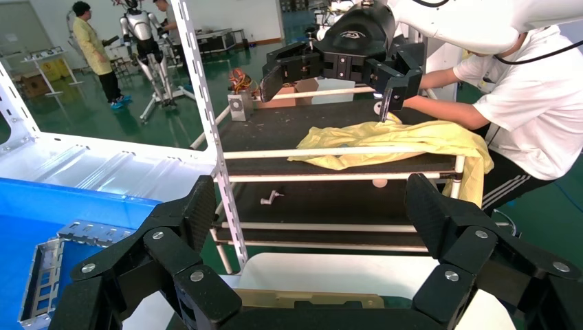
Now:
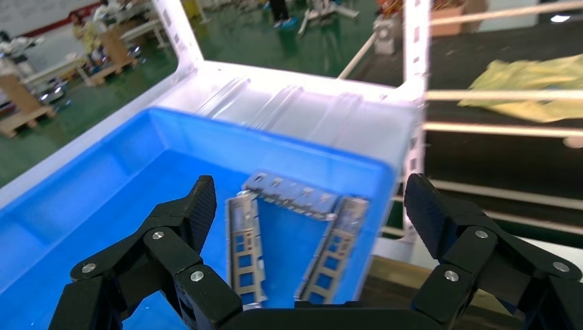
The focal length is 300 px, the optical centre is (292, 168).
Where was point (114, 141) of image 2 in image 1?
out of view
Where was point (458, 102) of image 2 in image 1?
[287, 158]
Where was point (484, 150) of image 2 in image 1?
[323, 195]
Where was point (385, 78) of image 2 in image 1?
[237, 141]
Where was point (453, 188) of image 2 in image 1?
[300, 227]
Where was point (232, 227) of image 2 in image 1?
[39, 265]
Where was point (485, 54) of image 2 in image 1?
[310, 122]
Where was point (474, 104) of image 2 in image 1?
[297, 159]
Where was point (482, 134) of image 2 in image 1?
[322, 182]
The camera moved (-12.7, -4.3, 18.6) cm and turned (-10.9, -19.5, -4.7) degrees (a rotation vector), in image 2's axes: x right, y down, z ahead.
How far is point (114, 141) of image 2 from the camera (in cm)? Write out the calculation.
In image 1: out of view, so can't triangulate
Depth ≈ 38.7 cm
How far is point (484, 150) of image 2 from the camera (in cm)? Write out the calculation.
In image 1: (323, 195)
Lens distortion: small
With the camera's turn undone = (323, 195) rotated by (10.9, 19.5, 4.7) degrees = (434, 144)
Shift in x = 434 − 484 = -50 px
Pixels from centre = 434 − 292 = 142 px
Depth = (focal length × move right − pixels from centre × move ahead) ÷ shift = (300 × (-12.7) − 142 × 18.6) ÷ (-50) = (-3810 − 2641.2) ÷ (-50) = -6451.2 ÷ (-50) = 129.0 cm
